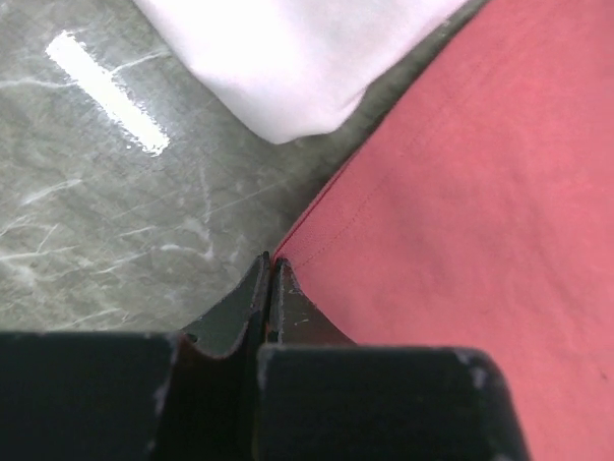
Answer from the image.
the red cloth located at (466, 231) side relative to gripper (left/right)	right
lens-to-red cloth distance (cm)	21
